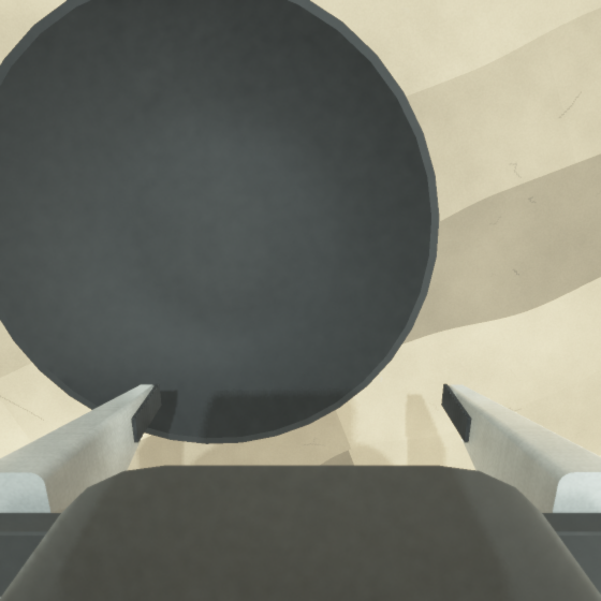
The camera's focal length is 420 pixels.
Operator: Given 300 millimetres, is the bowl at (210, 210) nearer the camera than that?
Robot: yes
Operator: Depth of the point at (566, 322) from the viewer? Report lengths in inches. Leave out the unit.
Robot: 8.3
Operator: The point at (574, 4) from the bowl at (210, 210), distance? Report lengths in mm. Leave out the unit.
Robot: 174
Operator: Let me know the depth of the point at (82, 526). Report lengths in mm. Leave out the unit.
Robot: 67
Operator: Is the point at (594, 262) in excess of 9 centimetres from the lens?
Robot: yes
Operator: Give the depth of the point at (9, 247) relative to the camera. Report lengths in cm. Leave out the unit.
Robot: 16.4
